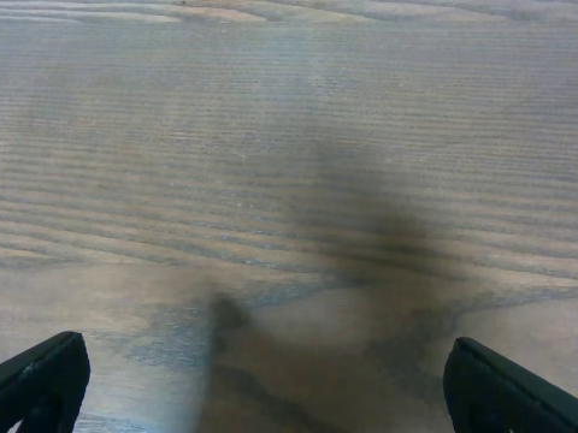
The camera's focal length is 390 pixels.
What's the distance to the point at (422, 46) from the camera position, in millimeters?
253 millimeters.
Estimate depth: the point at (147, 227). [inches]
7.8 inches.
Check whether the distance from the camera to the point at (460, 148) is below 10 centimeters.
No.
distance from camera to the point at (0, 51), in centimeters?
26.2 centimeters.
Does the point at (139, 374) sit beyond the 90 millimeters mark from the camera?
Yes.
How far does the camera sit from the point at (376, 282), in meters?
0.184 meters.
